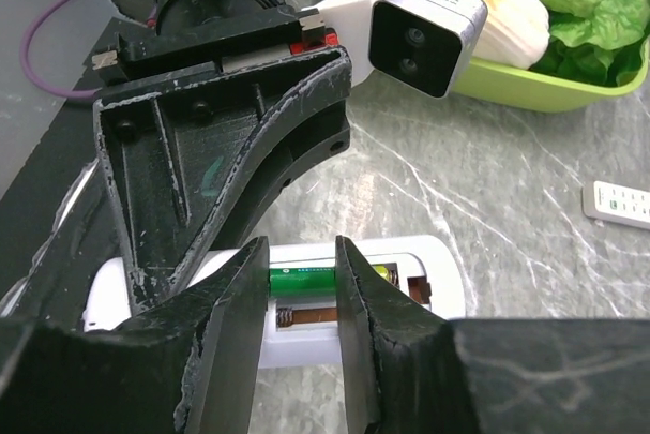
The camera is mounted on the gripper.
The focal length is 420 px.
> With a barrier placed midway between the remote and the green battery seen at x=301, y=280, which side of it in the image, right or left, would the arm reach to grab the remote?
Right
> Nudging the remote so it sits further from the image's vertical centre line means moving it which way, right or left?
Right
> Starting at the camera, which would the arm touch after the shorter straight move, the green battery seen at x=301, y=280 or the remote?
The green battery
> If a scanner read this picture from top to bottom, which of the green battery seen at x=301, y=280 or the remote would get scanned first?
The remote
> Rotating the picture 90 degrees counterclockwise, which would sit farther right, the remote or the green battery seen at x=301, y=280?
The green battery
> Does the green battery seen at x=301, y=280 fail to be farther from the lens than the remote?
Yes
